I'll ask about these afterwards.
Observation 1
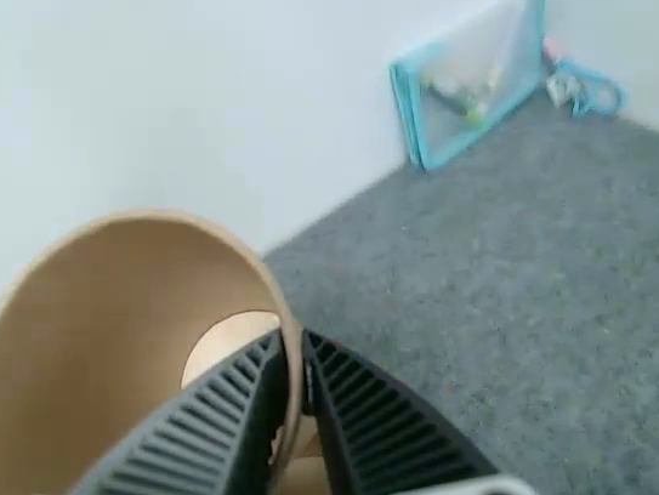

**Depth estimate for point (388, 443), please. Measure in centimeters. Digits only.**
8.7

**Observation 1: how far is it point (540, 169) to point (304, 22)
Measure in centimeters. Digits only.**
27.1

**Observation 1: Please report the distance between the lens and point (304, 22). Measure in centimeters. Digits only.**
42.5

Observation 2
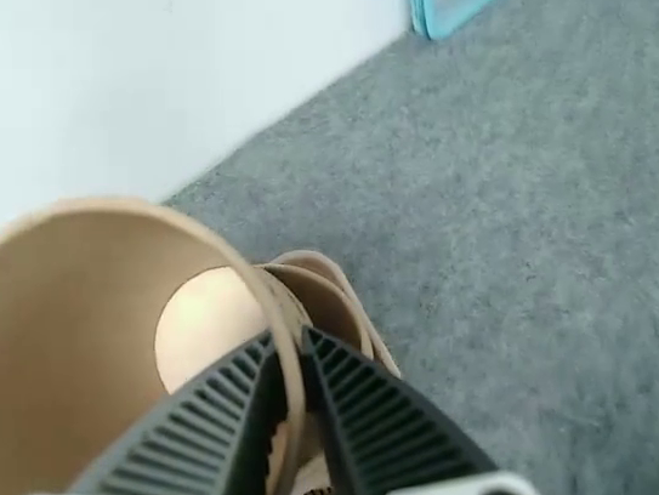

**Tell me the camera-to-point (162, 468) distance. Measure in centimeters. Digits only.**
8.2

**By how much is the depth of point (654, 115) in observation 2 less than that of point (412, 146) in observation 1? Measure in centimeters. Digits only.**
14.5

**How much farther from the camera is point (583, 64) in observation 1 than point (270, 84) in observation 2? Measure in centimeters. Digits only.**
12.9

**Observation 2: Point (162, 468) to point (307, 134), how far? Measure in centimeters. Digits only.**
39.0

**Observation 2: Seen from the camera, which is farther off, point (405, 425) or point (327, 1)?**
point (327, 1)

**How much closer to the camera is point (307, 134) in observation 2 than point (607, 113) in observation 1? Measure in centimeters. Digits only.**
13.4

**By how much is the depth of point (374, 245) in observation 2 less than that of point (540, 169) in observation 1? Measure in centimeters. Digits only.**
15.0

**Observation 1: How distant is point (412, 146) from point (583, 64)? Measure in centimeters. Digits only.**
21.3

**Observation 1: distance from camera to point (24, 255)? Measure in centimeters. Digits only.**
38.4

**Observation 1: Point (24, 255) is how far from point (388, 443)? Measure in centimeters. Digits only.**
37.0

